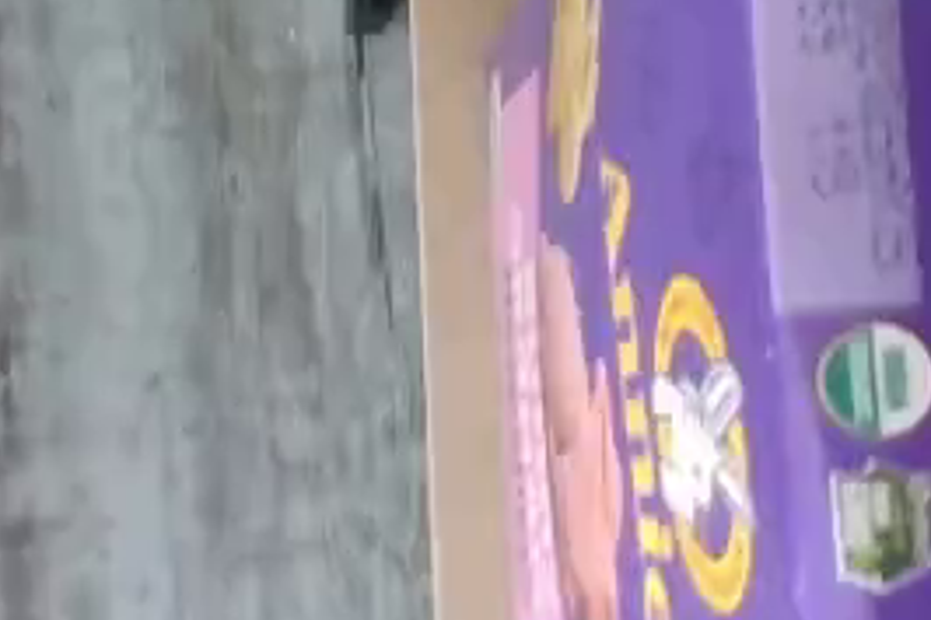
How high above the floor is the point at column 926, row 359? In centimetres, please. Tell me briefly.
It's 27.5cm up.
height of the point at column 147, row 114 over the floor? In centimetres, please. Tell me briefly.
Its height is 0.0cm.
